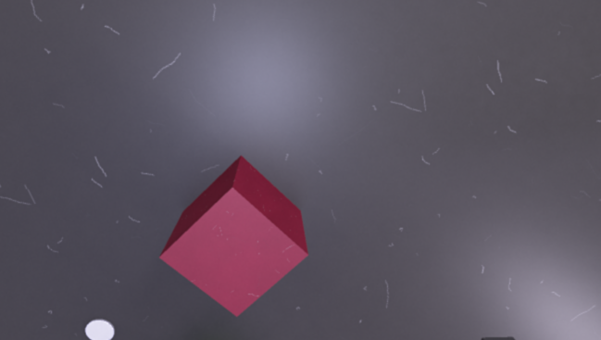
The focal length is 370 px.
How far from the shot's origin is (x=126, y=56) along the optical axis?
225 millimetres

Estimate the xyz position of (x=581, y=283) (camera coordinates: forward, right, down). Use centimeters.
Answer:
(30.7, 23.0, 9.3)

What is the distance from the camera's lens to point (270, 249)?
20.9 cm

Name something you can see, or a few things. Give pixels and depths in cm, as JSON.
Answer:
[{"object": "block", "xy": [237, 238], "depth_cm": 20.5}, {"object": "coin", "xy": [100, 330], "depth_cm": 28.6}]

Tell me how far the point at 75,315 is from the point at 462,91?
1.061 feet

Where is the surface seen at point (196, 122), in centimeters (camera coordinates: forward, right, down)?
(24.1, -6.7, -3.1)

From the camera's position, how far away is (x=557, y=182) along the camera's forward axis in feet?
0.90

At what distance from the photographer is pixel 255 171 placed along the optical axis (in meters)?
0.25

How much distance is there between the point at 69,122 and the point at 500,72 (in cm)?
28.0

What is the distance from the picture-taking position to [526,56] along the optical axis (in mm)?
243

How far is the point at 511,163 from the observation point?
0.876ft

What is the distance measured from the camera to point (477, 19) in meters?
0.23

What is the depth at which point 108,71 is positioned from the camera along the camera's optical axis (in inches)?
8.94
